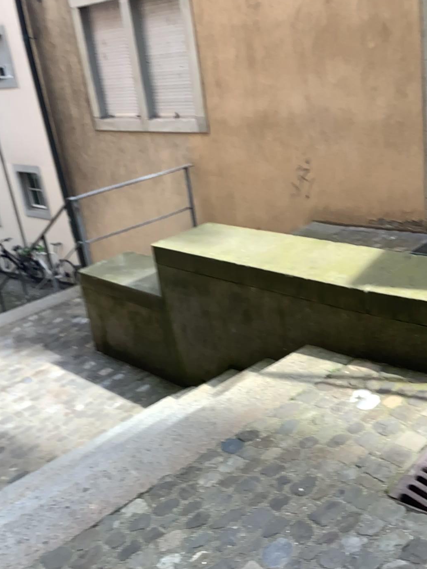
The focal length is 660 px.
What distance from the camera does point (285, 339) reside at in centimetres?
347

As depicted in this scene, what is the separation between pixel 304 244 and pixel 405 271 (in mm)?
813

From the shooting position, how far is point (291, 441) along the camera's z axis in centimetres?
259

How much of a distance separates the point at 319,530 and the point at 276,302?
1.48 meters

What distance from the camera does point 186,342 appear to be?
4103mm

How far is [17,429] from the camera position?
13.7 feet

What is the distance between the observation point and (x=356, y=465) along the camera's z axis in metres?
2.39

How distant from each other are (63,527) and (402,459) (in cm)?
123

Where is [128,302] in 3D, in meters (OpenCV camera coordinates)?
(-0.58, 0.13, 4.53)

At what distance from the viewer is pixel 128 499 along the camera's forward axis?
2.40 metres

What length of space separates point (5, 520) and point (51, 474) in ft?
1.94

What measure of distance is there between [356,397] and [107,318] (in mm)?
2455

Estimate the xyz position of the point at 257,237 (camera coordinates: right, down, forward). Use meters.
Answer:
(0.27, -0.28, 3.99)

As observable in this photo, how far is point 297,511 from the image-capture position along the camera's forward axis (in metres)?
2.20

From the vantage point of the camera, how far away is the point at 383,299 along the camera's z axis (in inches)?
115

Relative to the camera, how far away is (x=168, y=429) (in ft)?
9.72

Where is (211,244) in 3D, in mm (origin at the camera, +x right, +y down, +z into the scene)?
(-11, -237, 3888)
